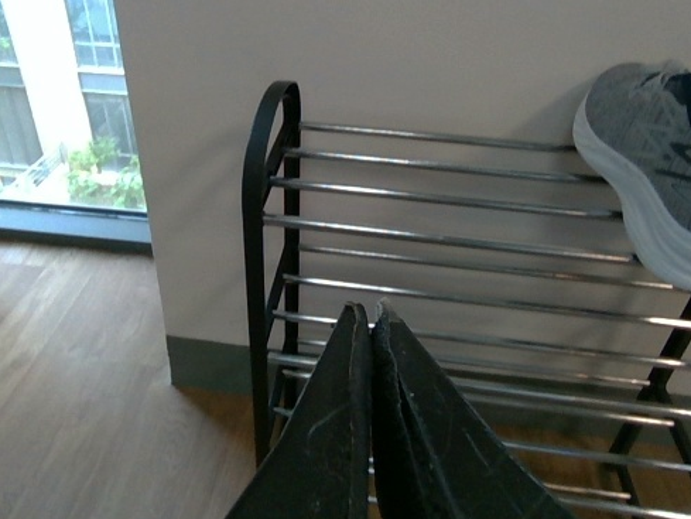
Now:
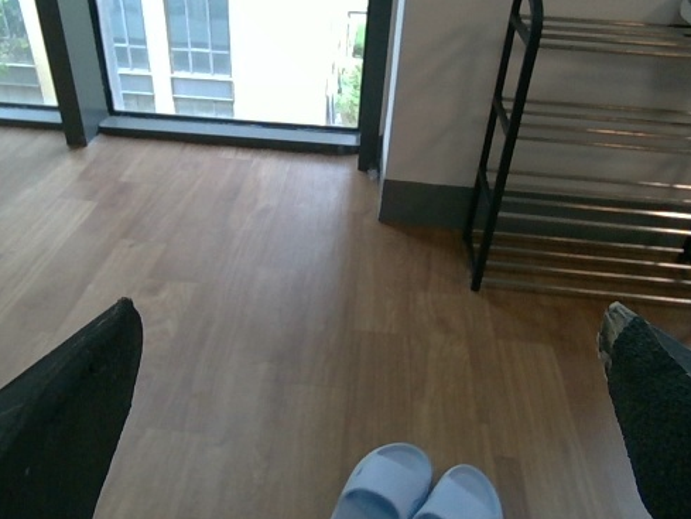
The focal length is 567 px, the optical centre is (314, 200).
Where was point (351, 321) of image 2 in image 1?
hidden
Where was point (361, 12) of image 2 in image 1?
hidden
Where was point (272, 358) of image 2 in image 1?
hidden
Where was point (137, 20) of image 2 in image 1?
hidden
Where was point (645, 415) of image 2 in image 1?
on the gripper
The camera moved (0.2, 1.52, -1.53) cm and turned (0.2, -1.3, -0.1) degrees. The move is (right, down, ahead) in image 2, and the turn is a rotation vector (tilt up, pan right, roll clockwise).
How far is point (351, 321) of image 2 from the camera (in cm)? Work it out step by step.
Same point in image 1: hidden, so can't triangulate
Depth by eye ≈ 95.9 cm
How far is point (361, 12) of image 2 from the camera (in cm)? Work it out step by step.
Same point in image 1: hidden, so can't triangulate
Depth by eye ≈ 149.7 cm
